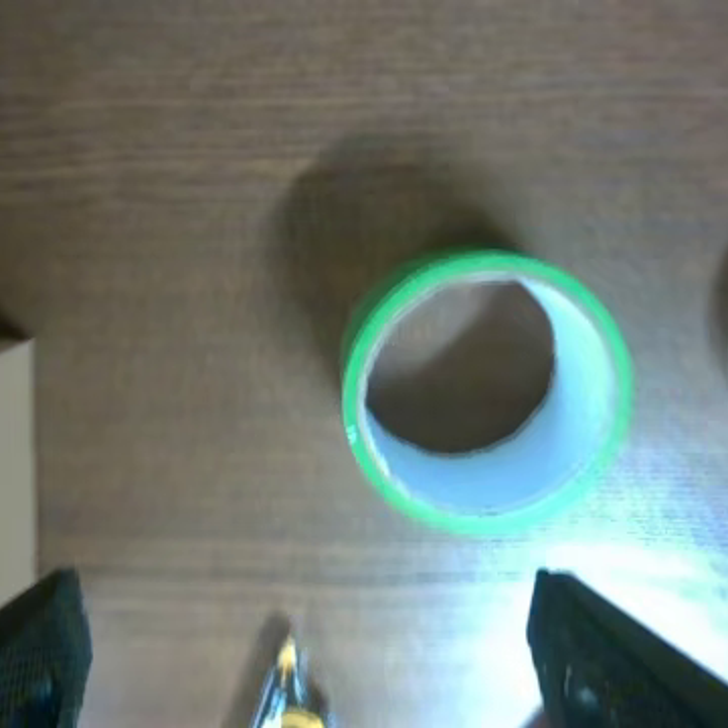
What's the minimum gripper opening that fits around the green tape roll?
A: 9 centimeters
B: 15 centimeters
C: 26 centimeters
A
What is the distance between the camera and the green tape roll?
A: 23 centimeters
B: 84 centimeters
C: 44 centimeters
A
